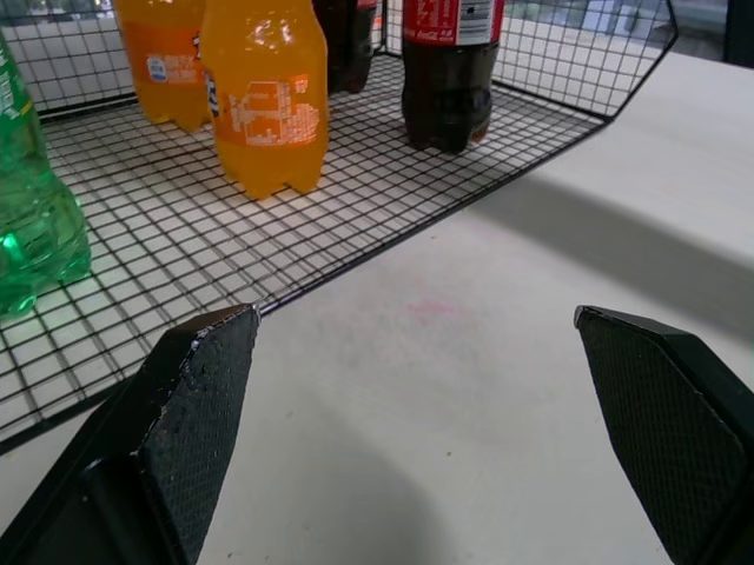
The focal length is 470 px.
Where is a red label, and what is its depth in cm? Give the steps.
Position in the image: (432, 22)
Edges: (403, 22), (501, 22)
Span in pixels = 501 − 403 = 98 px
Real span ≈ 6.0 cm
Distance from the camera = focal length × real span / span in pixels = 470 × 6.0 / 98 = 28.8 cm
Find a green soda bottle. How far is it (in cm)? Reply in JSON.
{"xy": [43, 226], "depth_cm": 18.3}
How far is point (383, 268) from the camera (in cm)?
22.7
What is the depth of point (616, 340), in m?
0.089
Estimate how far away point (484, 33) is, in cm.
27.8
